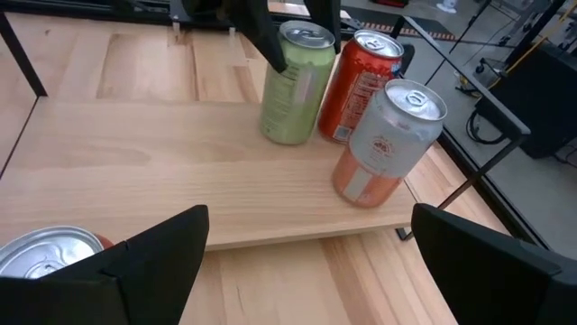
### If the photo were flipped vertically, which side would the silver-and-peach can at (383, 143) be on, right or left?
right

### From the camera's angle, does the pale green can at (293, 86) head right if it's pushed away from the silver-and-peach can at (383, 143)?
no

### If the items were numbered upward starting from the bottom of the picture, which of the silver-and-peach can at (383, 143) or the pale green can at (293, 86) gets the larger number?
the pale green can

